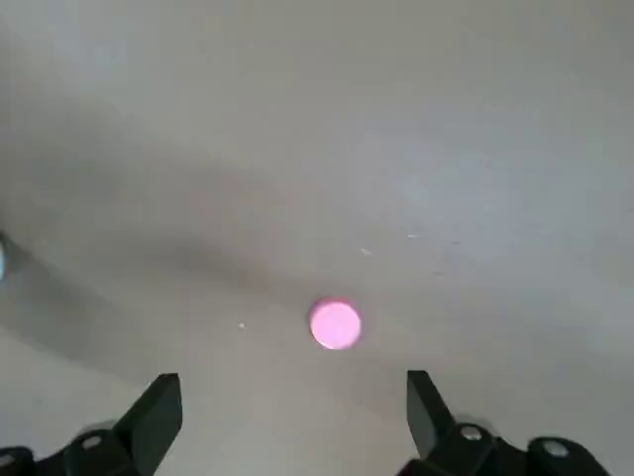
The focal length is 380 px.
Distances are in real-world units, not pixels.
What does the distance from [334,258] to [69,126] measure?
0.743ft

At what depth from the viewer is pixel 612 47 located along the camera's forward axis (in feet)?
0.995

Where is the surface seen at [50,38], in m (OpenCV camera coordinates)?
(-0.196, -0.147, 0.278)

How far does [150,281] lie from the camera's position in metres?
0.308

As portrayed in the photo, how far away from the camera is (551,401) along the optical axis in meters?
0.348

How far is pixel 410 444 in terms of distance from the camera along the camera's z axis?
1.133 ft

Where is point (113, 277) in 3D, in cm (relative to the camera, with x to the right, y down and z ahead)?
(-16.4, 3.0, 30.6)

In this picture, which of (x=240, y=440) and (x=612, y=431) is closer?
(x=240, y=440)

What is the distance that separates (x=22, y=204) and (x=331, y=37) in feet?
0.885

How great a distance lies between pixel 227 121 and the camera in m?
0.294

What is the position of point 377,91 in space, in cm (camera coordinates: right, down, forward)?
(4.6, -11.5, 29.8)

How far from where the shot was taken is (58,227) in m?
0.298

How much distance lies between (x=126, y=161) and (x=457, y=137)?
26.0cm

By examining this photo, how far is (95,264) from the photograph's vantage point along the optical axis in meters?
0.304

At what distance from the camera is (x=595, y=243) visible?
0.327m

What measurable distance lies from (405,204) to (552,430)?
255 millimetres

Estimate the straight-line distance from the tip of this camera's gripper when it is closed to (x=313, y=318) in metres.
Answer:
0.155

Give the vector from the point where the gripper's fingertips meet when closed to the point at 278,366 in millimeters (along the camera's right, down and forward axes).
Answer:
(-25, 53, 170)

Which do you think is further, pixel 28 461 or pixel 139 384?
pixel 139 384

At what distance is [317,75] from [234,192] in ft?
0.363

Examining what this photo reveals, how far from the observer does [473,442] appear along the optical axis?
3.60 inches

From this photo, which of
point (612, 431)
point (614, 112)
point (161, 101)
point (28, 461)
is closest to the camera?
point (28, 461)

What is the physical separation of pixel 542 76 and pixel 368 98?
0.142 m

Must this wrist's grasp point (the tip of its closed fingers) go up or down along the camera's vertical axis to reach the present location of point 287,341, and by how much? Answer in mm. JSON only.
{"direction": "down", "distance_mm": 31}

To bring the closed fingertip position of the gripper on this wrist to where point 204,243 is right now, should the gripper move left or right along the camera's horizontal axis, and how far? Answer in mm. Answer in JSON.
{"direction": "left", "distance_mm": 82}

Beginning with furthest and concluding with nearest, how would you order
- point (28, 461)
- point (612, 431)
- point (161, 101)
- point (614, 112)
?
1. point (612, 431)
2. point (614, 112)
3. point (161, 101)
4. point (28, 461)

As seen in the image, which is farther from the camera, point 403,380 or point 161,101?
point 403,380
